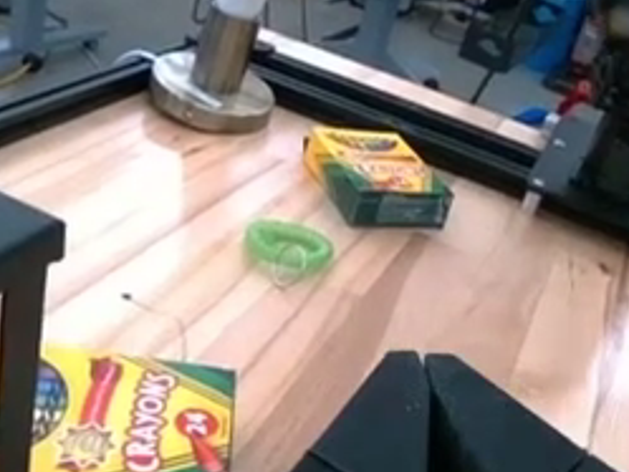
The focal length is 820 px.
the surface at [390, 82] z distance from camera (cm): 79.4
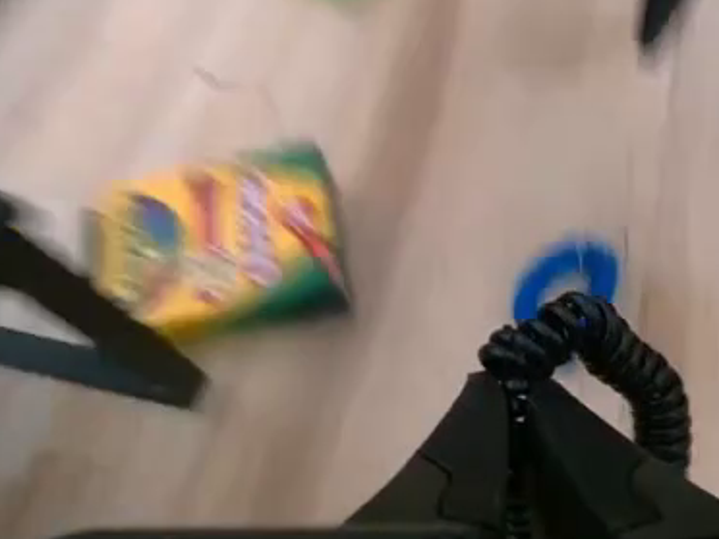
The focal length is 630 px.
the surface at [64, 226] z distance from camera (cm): 32.0
